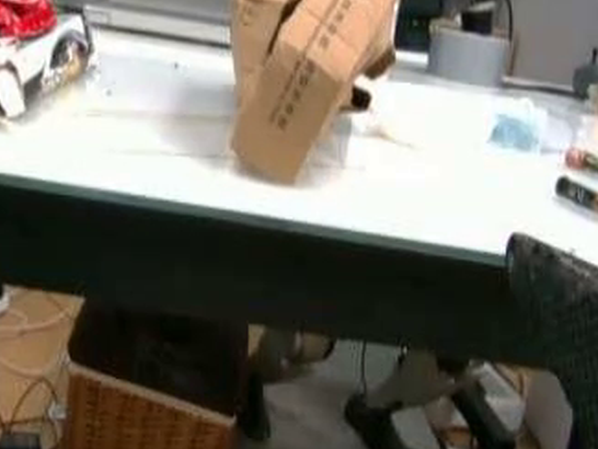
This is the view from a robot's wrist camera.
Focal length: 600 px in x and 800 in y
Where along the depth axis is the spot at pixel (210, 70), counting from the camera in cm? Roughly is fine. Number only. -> 55
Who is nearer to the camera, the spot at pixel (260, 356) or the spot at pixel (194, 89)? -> spot at pixel (194, 89)
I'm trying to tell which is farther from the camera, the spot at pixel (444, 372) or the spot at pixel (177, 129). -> spot at pixel (444, 372)
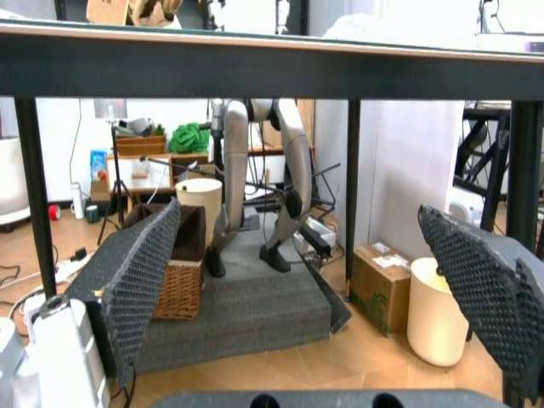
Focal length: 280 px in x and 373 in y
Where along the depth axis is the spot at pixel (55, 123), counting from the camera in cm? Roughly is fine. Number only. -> 227
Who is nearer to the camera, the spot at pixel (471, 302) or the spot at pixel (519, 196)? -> spot at pixel (471, 302)
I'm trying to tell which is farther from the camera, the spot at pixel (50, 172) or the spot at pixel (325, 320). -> spot at pixel (50, 172)
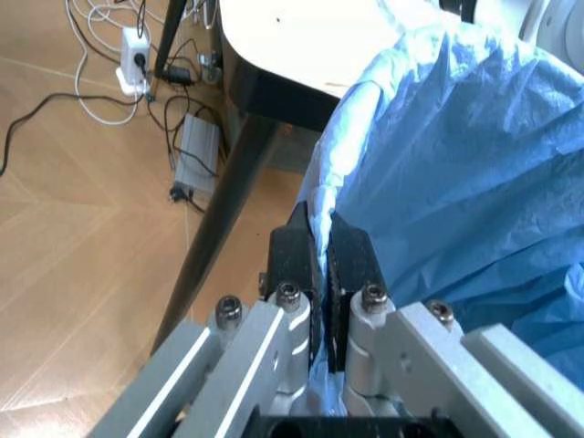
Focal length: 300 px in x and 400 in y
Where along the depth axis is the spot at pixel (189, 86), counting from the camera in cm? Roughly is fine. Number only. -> 125
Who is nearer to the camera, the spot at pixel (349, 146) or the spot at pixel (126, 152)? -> spot at pixel (349, 146)
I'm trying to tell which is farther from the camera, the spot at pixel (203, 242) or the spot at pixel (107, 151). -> spot at pixel (107, 151)
